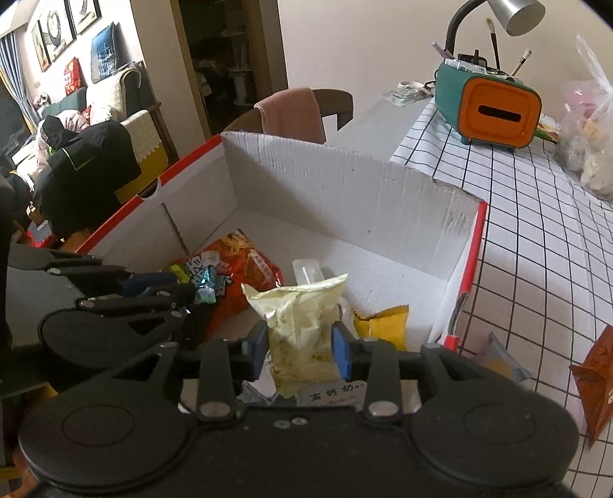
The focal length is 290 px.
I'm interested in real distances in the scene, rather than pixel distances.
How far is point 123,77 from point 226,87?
71.46 inches

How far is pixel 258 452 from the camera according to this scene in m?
0.04

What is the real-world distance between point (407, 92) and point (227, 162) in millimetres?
588

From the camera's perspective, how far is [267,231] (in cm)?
33.9

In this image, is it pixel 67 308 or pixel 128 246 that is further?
pixel 128 246

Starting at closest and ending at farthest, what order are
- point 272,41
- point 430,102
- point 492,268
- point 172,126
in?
point 492,268, point 430,102, point 172,126, point 272,41

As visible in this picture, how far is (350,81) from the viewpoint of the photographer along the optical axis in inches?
34.64

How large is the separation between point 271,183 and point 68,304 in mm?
249

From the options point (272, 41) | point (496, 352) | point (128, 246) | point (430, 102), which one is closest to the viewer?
point (496, 352)

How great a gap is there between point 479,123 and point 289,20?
0.84m

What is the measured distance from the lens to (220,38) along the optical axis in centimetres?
230.1

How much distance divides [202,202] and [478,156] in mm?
470

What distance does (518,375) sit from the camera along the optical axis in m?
0.18

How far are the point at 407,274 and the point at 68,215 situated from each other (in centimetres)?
155.3

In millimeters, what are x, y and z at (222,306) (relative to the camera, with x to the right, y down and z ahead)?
(-70, 41, 248)

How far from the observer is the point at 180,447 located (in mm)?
42

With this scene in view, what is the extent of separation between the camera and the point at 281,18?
0.80 m

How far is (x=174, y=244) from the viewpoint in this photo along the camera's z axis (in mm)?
299

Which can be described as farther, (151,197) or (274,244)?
(274,244)

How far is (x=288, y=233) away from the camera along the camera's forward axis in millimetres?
333

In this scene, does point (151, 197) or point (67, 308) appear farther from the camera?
point (151, 197)

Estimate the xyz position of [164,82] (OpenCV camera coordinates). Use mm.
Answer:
(-887, -1158, 1437)

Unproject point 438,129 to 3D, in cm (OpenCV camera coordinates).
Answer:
(27.5, -26.4, 48.4)
